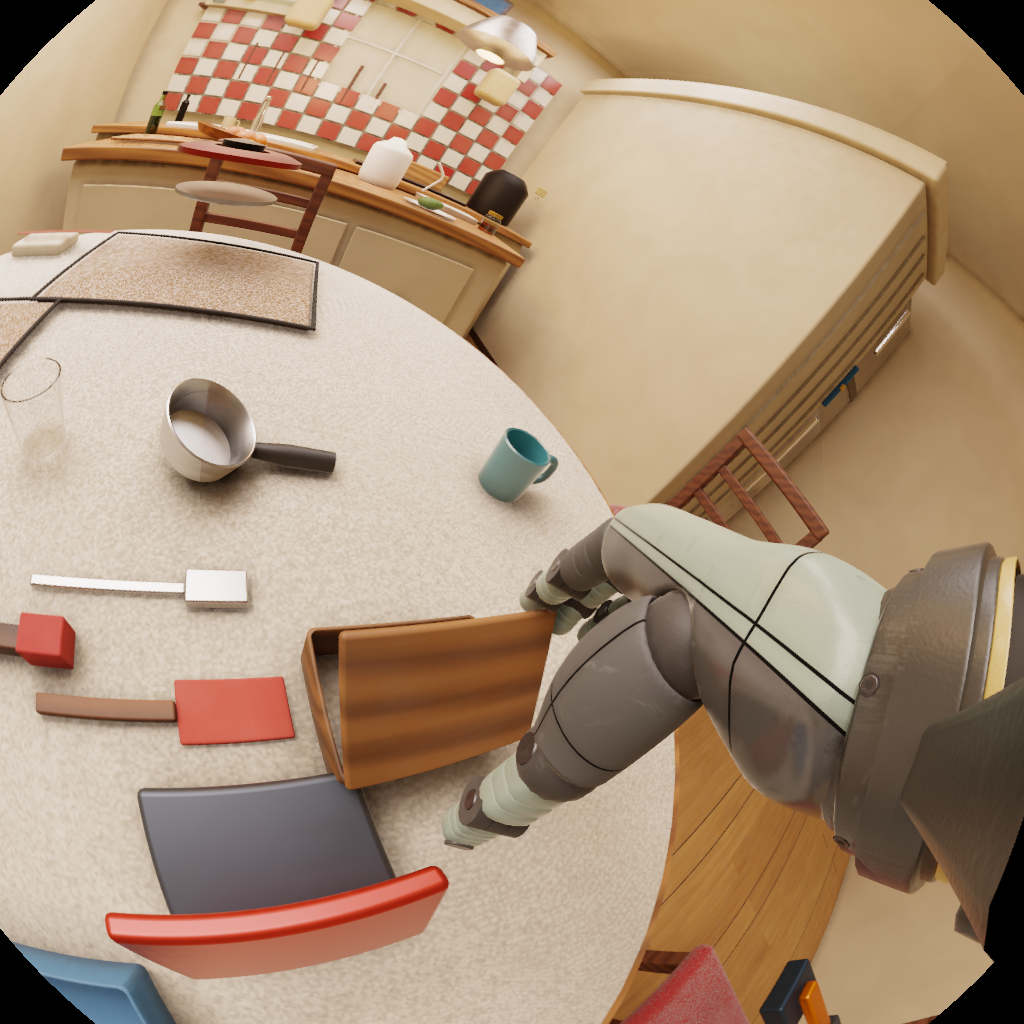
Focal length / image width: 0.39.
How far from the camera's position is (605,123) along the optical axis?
1882mm

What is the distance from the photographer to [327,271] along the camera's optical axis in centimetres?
70.5

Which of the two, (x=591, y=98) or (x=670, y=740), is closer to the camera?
(x=670, y=740)

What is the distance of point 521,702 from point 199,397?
37.2 centimetres

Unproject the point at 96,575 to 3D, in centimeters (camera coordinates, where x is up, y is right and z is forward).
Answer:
(-4.6, -30.1, 17.2)

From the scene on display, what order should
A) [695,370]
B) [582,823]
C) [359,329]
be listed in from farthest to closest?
1. [695,370]
2. [359,329]
3. [582,823]

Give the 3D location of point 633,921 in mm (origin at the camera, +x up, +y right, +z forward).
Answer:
(-354, 105, 201)

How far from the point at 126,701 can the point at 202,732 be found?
55mm

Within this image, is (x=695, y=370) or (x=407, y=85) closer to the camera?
(x=695, y=370)

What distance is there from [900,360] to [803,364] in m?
1.373

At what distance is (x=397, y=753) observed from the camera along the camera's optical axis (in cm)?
17.9

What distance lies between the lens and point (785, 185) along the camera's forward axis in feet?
3.528

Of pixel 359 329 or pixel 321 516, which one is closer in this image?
pixel 321 516

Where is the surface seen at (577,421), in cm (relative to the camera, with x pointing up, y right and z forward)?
(49.0, 35.5, 209.8)

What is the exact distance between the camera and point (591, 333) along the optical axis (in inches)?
80.03

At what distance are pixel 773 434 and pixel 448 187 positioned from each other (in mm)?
3329

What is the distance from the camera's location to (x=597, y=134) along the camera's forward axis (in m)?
1.949

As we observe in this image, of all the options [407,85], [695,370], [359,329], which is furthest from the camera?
[407,85]

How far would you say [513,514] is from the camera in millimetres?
490

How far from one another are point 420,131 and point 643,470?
323.4cm

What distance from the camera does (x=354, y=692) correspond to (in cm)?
15.8

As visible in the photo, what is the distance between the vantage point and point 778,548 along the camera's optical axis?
0.234 feet

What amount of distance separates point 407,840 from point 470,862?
49 millimetres
